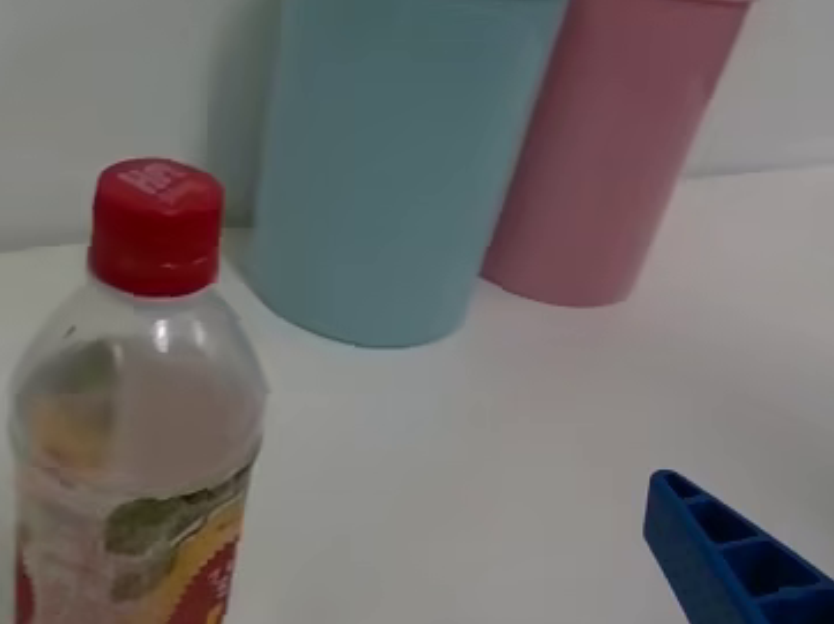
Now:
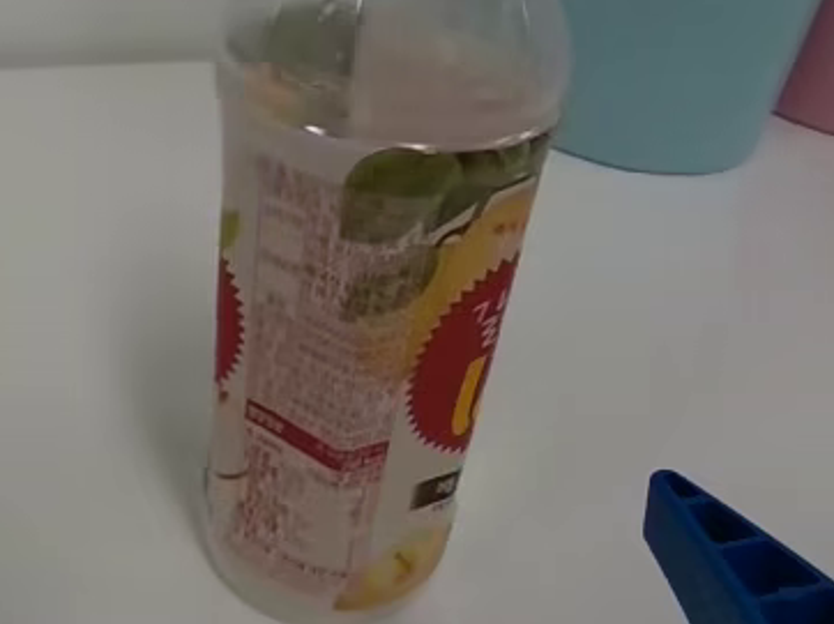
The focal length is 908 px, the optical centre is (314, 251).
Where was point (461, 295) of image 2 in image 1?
[199, 570]
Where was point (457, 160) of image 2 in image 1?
[183, 499]
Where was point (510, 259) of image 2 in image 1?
[232, 540]
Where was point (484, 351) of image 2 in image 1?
[220, 599]
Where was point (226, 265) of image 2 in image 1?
[22, 559]
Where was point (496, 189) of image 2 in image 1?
[215, 506]
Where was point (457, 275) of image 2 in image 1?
[193, 560]
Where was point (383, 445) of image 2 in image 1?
out of view
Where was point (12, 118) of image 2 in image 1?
out of view
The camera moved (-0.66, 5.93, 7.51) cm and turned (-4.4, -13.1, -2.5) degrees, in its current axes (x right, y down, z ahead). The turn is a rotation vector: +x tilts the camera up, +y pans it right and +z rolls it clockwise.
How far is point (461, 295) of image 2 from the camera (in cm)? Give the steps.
Match in image 1: (199, 570)
Lens distortion: small
With the camera's turn undone = (199, 570) rotated by (4.4, 13.1, 2.5) degrees = (396, 492)
Parallax in y = 492 − 295 = 197 px
Pixels from centre = 492 − 251 = 241 px
Depth = (focal length × move down − pixels from centre × move ahead) ÷ parallax = (908 × 5.93 − 241 × 7.51) ÷ 197 = (5384.44 − 1809.91) ÷ 197 = 3574.53 ÷ 197 = 18.1 cm
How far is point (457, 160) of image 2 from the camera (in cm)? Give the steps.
Match in image 1: (183, 499)
Lens distortion: small
With the camera's turn undone = (183, 499) rotated by (4.4, 13.1, 2.5) degrees = (383, 422)
Parallax in y = 422 − 160 = 262 px
Pixels from centre = 422 − 251 = 171 px
Depth = (focal length × move down − pixels from centre × move ahead) ÷ parallax = (908 × 5.93 − 171 × 7.51) ÷ 262 = (5384.44 − 1284.21) ÷ 262 = 4100.23 ÷ 262 = 15.6 cm
